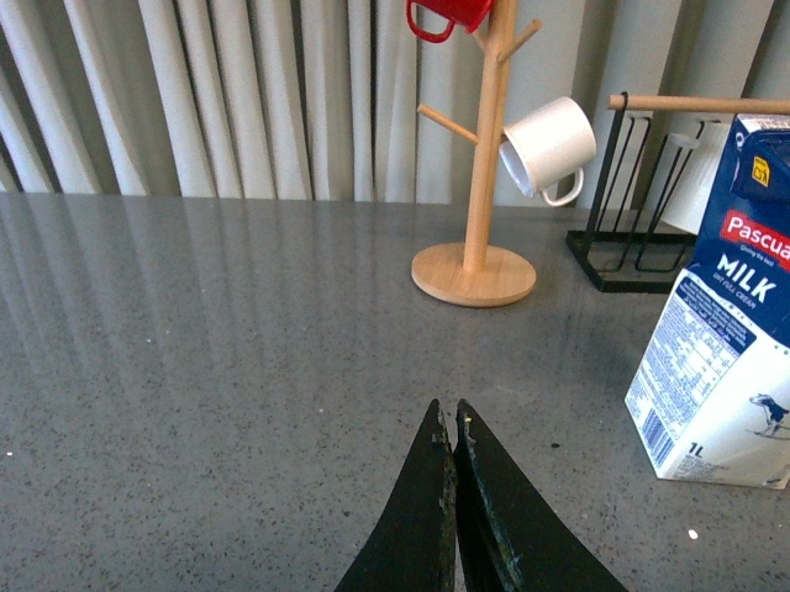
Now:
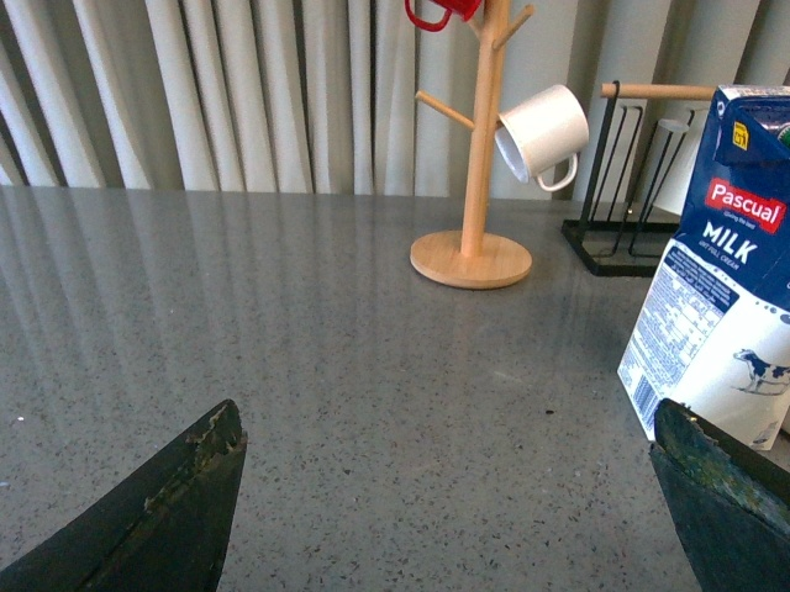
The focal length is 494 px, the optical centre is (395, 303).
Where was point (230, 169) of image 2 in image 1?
[227, 175]
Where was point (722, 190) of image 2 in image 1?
[739, 223]
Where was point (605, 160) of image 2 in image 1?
[612, 170]
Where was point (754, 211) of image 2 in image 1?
[773, 248]
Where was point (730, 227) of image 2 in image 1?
[746, 262]
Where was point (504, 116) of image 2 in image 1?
[508, 130]
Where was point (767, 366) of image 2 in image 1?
[785, 413]
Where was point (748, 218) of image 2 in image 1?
[767, 255]
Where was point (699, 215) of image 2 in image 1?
[713, 246]
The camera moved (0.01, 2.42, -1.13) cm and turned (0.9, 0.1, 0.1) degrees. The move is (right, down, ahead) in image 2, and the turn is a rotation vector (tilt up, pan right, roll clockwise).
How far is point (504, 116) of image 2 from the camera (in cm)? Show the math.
In image 1: (508, 130)
Lens distortion: small
Corrected for the turn = (508, 130) rotated by (-0.9, -0.1, -0.1) degrees = (506, 139)
Disparity in y = 139 − 116 = 23 px
Pixels from centre = 139 − 303 = -164 px
Depth = (focal length × move down − pixels from centre × move ahead) / disparity = (494 × 2.42 − (-164) × (-1.13)) / 23 = (1195.48 − 185.32) / 23 = 1010.16 / 23 = 43.9 cm
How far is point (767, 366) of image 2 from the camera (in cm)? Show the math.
In image 1: (785, 413)
Lens distortion: small
Corrected for the turn = (785, 413) rotated by (-0.9, -0.1, -0.1) degrees = (785, 420)
Disparity in y = 420 − 366 = 54 px
Pixels from centre = 420 − 303 = 117 px
Depth = (focal length × move down − pixels from centre × move ahead) / disparity = (494 × 2.42 − 117 × (-1.13)) / 54 = (1195.48 − (-132.21)) / 54 = 1327.69 / 54 = 24.6 cm
